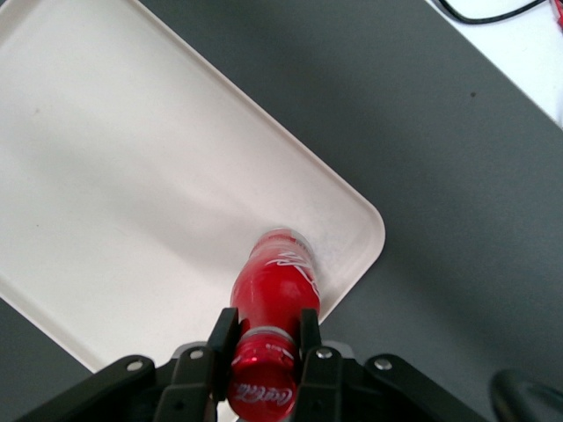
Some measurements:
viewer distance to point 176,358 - 0.109 meters
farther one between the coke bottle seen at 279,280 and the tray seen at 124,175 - the tray
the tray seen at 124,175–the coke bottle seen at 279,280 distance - 0.206 meters
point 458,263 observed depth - 0.314 meters
